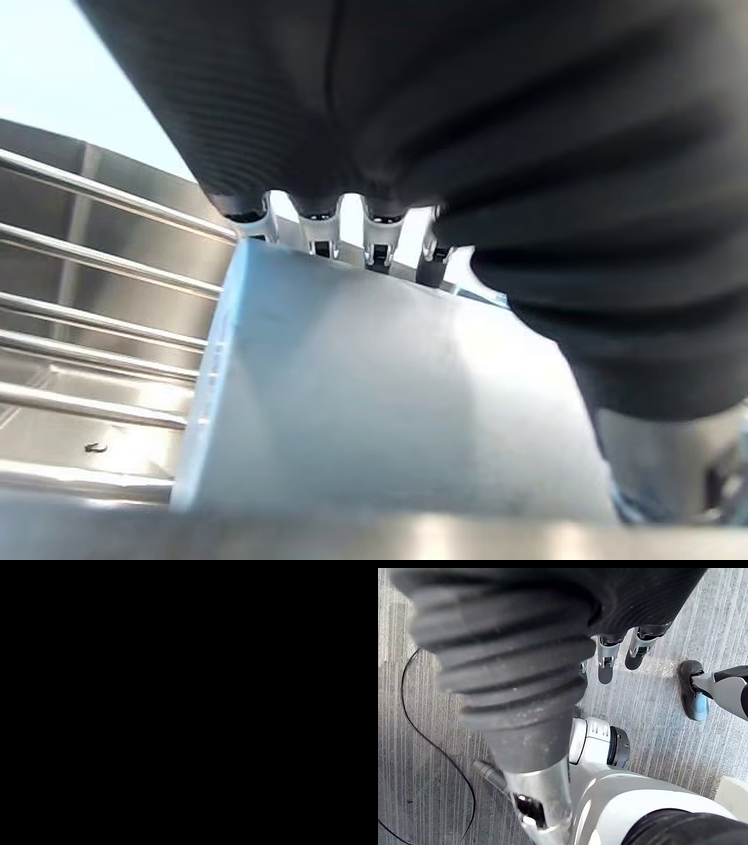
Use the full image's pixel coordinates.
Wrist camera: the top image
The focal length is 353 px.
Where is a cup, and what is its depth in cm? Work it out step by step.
Position in the image: (386, 396)
Edges: (393, 506), (399, 280)
Span in the image = sqrt((399 - 393)^2 + (506 - 280)^2) = 226 px
True span: about 5.9 cm
Distance = focal length * true span / span in the image = 353 * 5.9 / 226 = 9.2 cm
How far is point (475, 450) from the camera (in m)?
0.086
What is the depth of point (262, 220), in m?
0.107
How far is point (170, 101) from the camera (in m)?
0.067
